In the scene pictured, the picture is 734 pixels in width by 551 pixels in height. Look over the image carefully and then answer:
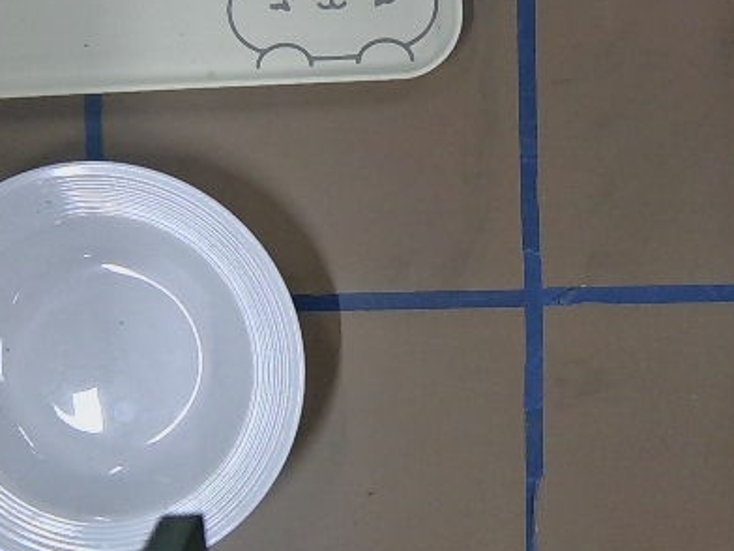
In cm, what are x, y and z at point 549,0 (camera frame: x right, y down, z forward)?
(9.9, -14.9, 45.8)

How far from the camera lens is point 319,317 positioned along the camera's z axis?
0.488 metres

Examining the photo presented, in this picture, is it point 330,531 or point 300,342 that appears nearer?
point 300,342

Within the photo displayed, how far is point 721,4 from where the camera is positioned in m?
0.451

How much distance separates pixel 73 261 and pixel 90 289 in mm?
18

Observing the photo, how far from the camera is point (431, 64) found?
1.524 ft

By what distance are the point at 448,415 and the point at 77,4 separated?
30.7 cm

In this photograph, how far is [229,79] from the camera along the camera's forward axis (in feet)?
1.557

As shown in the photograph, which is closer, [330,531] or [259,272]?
[259,272]

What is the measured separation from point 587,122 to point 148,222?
0.797 feet

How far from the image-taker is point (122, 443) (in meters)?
0.499

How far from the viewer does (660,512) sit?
48.7 cm

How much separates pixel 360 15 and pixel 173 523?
36.8 centimetres

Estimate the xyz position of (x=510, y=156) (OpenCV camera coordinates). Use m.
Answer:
(0.079, -0.065, 0.470)

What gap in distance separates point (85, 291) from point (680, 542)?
14.16 inches

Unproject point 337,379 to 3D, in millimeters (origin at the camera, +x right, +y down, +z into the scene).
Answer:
(-16, 58, 492)

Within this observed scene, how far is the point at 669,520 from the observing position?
487mm

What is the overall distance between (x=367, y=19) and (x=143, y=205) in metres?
0.157

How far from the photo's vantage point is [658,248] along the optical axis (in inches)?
18.49

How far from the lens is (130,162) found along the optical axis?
0.486 meters
